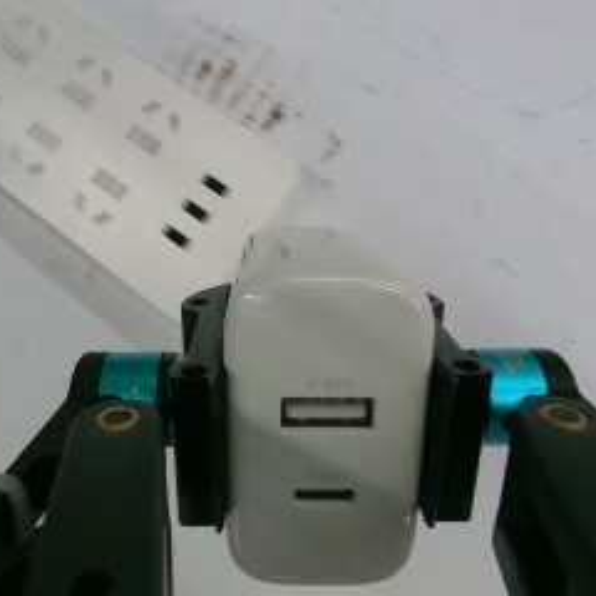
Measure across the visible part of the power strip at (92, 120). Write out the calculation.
Physical size ≈ 8.5 cm
Endpoints: (28, 206), (139, 59)
Size in pixels = √((139 - 28)² + (206 - 59)²) = 184 px
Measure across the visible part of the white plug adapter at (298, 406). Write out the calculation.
Physical size ≈ 2.9 cm
Endpoints: (229, 406), (423, 406)
Size in pixels = 423 - 229 = 194 px
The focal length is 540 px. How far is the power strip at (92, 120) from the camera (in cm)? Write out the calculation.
Depth = focal length × physical size / size in pixels = 540 × 8.5 / 184 = 24.9 cm
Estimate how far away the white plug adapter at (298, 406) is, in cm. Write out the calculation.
Depth = focal length × physical size / size in pixels = 540 × 2.9 / 194 = 8.1 cm
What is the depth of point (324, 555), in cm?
8.7
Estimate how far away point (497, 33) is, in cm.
25.5
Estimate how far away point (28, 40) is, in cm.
26.0
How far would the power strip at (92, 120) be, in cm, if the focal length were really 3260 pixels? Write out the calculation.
Depth = focal length × physical size / size in pixels = 3260 × 8.5 / 184 = 150.6 cm
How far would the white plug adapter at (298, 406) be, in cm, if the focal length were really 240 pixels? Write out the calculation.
Depth = focal length × physical size / size in pixels = 240 × 2.9 / 194 = 3.6 cm
